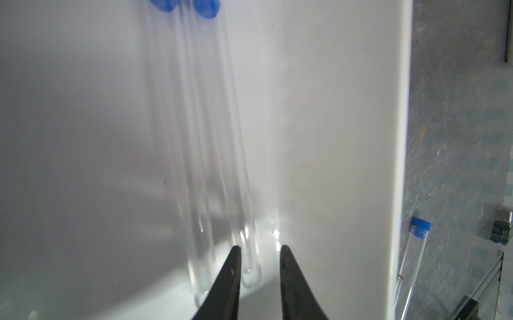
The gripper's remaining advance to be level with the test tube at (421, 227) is 3.5 in.
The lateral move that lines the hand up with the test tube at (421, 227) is 7.6 in to the right.
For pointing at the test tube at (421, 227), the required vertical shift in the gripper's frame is down.
